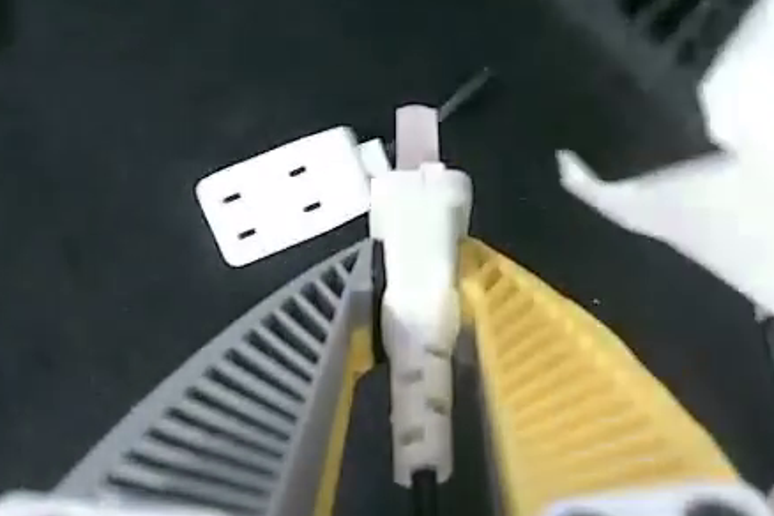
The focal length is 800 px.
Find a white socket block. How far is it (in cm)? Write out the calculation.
Position in the image: (280, 195)
Opposite edges: (209, 227), (362, 166)
Span in pixels = sqrt((362 - 209)^2 + (227 - 166)^2) = 165 px
Real span ≈ 5.2 cm
Depth = focal length * real span / span in pixels = 800 * 5.2 / 165 = 25.2 cm
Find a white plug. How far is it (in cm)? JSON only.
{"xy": [421, 228], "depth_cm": 12.5}
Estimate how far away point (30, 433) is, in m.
0.270
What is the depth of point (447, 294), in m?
0.124
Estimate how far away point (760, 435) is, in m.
0.270
